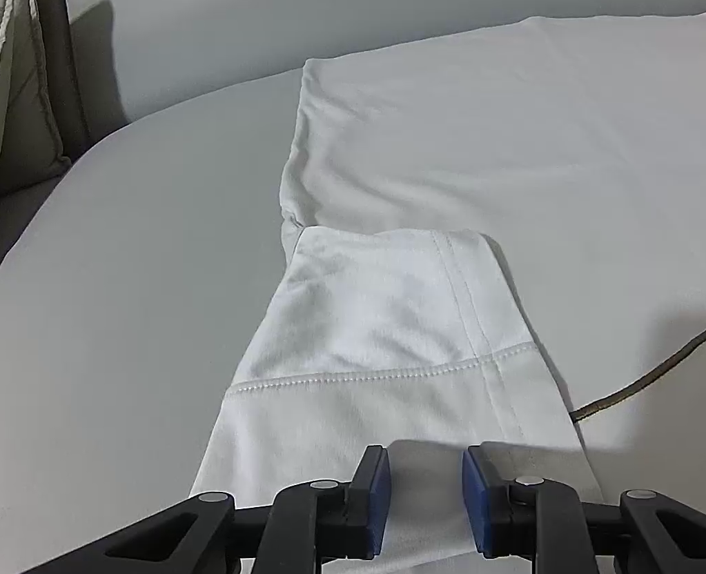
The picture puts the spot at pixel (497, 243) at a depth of 237 mm.
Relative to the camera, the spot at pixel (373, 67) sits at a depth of 443 mm.
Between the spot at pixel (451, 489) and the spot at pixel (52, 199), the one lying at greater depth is the spot at pixel (52, 199).
